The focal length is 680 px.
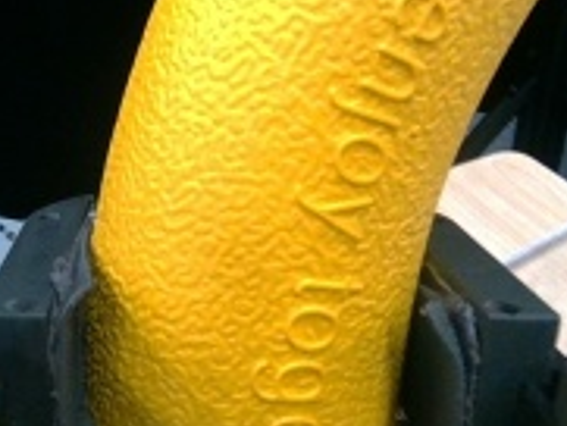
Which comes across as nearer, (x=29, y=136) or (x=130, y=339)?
(x=130, y=339)

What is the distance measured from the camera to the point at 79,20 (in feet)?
3.752

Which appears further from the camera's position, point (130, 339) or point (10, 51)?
point (10, 51)

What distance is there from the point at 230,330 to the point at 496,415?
0.099ft

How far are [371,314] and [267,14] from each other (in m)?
0.034

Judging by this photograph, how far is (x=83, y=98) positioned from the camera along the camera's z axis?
1.235m

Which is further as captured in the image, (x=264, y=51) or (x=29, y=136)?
(x=29, y=136)

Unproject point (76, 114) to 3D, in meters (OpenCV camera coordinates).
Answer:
(-0.391, -0.187, 1.245)

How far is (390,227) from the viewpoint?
0.248 ft

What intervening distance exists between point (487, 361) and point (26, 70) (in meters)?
1.204

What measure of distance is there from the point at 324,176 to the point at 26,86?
121.2cm

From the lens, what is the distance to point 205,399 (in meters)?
0.076

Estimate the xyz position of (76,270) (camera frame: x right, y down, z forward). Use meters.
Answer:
(-0.025, 0.007, 0.080)

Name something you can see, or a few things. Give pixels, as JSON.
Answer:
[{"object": "yellow ring", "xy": [299, 230]}]

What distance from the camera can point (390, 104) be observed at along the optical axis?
0.234 feet

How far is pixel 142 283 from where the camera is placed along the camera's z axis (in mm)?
76

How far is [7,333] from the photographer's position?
0.067 meters

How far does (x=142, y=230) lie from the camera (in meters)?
0.076
